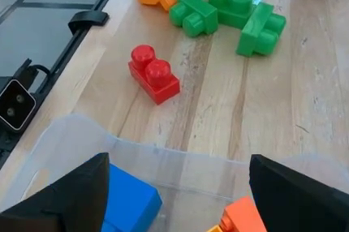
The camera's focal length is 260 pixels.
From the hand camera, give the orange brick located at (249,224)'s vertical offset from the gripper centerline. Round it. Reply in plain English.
In the wrist camera image, the vertical offset of the orange brick located at (249,224) from the gripper's pointing line is 7 centimetres down.
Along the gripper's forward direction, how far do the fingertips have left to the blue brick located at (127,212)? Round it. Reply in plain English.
Only counting the approach direction, the blue brick located at (127,212) is forward of the fingertip plane by 6 centimetres.
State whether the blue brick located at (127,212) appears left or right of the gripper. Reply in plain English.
Relative to the gripper, the blue brick located at (127,212) is on the left.
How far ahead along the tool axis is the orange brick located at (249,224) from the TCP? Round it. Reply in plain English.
Along where the gripper points, the separation between its tips and the orange brick located at (249,224) is 4 centimetres.
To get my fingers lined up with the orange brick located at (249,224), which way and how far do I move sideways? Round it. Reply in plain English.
For the fingers to line up with the orange brick located at (249,224), the hand should shift 5 centimetres right.
